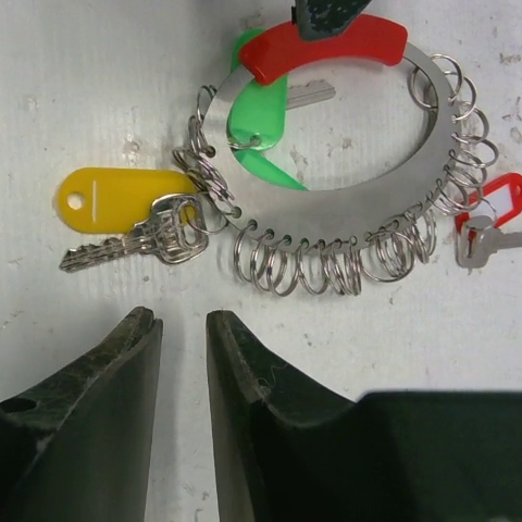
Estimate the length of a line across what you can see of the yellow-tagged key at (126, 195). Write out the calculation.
Physical size ~ 2.2 cm
Opposite edges: (126, 169), (126, 233)
Apparent size = 233 - 169 = 64 px
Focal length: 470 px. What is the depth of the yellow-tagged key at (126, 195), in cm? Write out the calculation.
Distance = focal length * physical size / apparent size = 470 * 2.2 / 64 = 16.2 cm
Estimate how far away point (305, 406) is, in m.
0.072
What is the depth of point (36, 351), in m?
0.157
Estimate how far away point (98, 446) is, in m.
0.068
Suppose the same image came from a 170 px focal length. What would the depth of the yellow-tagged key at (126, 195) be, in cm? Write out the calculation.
Distance = focal length * physical size / apparent size = 170 * 2.2 / 64 = 5.8 cm
